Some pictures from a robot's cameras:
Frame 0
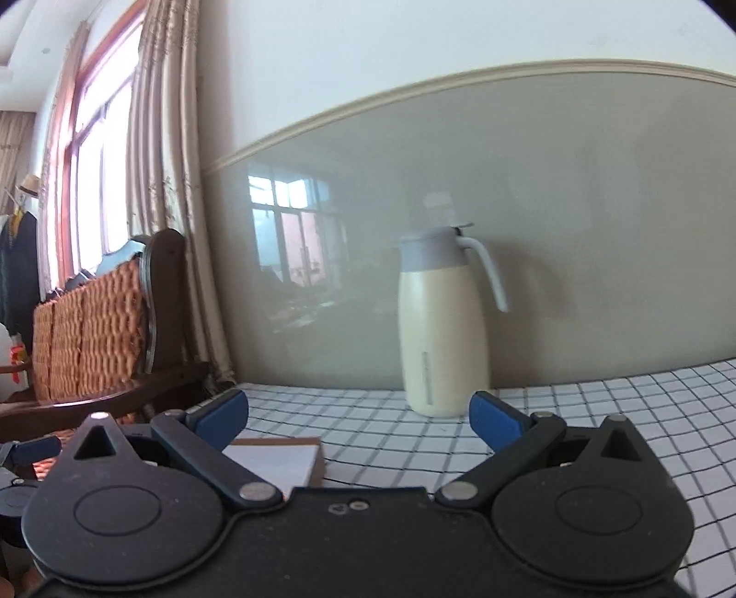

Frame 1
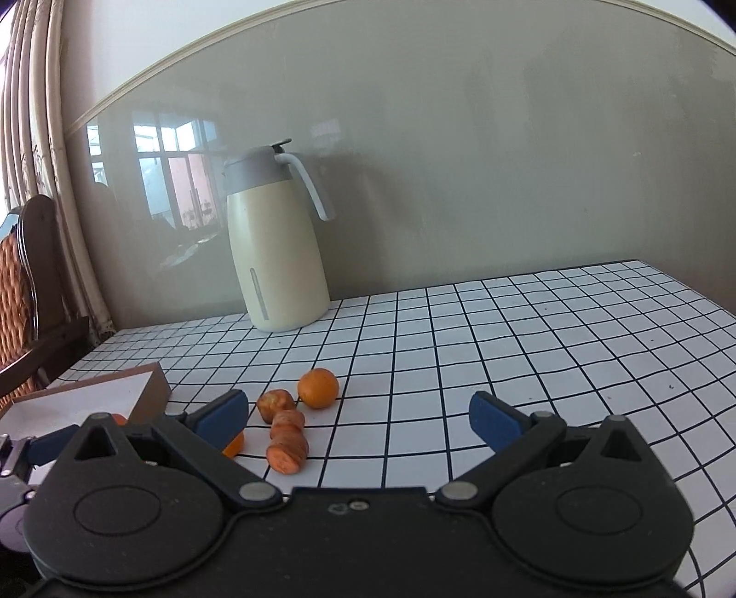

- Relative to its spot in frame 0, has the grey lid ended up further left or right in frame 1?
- left
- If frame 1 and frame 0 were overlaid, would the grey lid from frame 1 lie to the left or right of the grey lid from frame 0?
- left
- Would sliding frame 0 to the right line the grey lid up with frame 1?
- no
